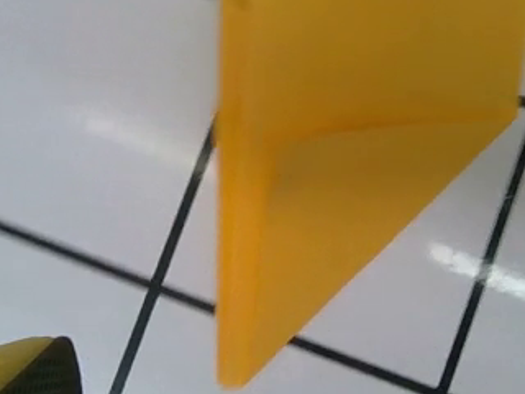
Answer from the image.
**Need the left-right offset of the paper plane at (369,58) wrt the fingertips.**
Right 1.9 cm

**Along the hand's up/down axis, how far is the paper plane at (369,58) from the gripper's pointing line?**
Up 0.2 cm

**In the direction the gripper is pointing, how far off is the paper plane at (369,58)?**
Roughly 12.1 cm

